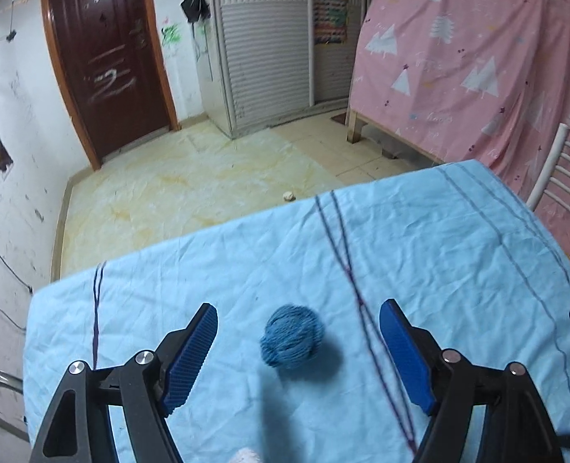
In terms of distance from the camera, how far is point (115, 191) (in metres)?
1.567

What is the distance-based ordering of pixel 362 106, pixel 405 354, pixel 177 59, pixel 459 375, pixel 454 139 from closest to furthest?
pixel 459 375 < pixel 405 354 < pixel 454 139 < pixel 362 106 < pixel 177 59

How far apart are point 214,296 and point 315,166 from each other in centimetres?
149.0

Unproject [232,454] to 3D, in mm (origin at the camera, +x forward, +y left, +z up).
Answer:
(101, 31, -124)

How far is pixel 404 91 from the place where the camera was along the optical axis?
3.826 feet

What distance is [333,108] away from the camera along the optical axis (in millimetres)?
2167

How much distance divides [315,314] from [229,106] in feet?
6.073

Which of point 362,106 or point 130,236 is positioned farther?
point 362,106

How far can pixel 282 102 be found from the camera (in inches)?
73.96

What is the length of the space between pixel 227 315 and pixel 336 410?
92mm

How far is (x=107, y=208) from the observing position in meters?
1.458

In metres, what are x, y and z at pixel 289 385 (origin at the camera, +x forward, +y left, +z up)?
(0.129, -0.002, -0.089)

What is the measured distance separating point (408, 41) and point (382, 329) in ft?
5.031

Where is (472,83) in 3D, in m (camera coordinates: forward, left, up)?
(0.843, -0.902, 0.743)

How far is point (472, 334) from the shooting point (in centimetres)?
13.6

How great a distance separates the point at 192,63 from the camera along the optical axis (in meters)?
1.756

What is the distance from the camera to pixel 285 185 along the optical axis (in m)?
1.454

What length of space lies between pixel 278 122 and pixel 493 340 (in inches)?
82.65

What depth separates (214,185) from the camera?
149.9 centimetres

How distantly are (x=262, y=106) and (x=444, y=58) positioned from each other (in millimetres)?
1347

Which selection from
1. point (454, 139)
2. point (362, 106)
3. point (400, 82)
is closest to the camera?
point (454, 139)

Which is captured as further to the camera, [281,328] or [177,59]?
[177,59]
